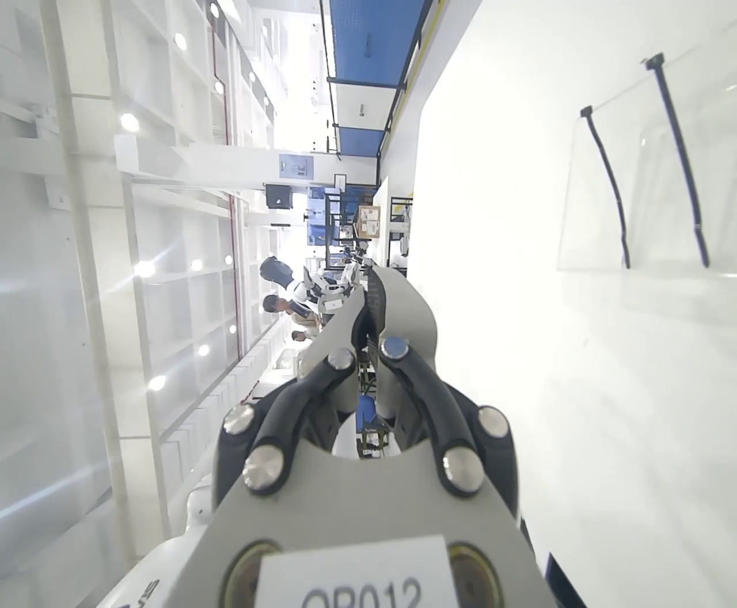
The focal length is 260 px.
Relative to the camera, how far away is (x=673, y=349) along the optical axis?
129 millimetres

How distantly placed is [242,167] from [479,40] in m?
4.39

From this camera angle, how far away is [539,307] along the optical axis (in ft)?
0.77

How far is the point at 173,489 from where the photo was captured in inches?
151.39

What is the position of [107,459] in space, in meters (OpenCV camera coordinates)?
(-3.535, 2.219, 3.240)

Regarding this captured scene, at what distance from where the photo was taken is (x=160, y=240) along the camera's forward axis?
12.274 ft

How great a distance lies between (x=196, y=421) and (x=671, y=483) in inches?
216.09

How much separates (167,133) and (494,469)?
16.641 ft

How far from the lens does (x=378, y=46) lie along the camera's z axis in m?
2.80

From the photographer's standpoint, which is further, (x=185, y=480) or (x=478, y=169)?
(x=185, y=480)

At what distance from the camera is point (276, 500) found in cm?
5.5

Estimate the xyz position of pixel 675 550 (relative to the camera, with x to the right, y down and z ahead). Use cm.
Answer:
(13.9, 12.7, 12.0)

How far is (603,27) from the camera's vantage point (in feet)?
0.57

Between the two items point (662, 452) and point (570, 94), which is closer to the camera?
point (662, 452)

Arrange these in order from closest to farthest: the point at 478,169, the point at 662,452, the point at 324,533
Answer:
the point at 324,533
the point at 662,452
the point at 478,169

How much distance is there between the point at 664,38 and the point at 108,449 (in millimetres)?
5300

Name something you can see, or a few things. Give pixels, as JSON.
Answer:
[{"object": "clear sheet", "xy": [576, 254]}]

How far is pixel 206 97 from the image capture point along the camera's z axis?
12.990 feet
